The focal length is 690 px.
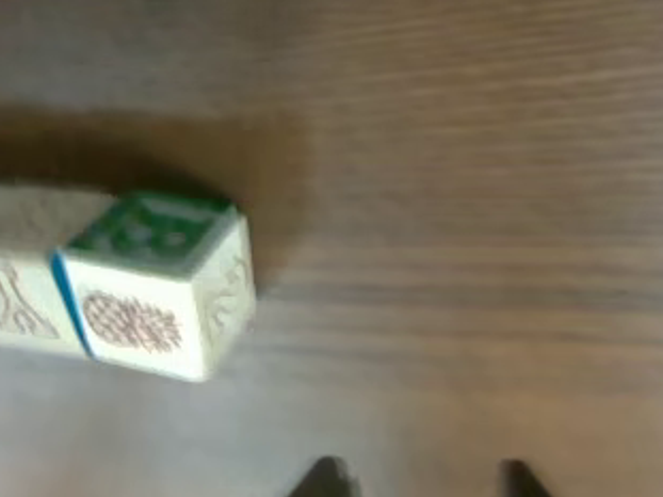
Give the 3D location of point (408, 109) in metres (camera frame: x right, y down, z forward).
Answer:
(0.016, -0.029, 0.144)

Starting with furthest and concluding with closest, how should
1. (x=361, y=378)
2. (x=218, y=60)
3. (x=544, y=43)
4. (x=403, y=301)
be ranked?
(x=361, y=378)
(x=403, y=301)
(x=218, y=60)
(x=544, y=43)

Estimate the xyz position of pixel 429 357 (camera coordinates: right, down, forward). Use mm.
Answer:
(26, 29, 181)

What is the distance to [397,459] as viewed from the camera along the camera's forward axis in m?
0.210

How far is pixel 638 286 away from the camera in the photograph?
148 mm

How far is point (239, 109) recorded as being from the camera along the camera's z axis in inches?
6.18

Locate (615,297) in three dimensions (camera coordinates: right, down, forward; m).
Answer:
(0.065, 0.011, 0.152)

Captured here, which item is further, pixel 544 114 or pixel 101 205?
pixel 101 205

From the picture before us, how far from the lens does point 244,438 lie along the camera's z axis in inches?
8.96

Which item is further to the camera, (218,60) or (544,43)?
(218,60)

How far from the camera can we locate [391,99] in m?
0.143

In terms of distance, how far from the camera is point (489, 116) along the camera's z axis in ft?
0.454

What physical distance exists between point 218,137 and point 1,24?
0.055 meters

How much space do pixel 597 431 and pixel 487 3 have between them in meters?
0.116

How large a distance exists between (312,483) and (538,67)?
0.088m

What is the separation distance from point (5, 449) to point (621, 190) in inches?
9.78

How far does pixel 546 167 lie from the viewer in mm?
140

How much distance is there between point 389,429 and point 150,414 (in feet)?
0.272

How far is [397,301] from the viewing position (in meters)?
0.174

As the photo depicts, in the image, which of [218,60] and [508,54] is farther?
[218,60]

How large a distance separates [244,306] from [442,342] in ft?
0.170

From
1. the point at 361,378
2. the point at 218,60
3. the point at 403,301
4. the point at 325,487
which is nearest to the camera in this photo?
the point at 325,487

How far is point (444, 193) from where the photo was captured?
0.498 feet
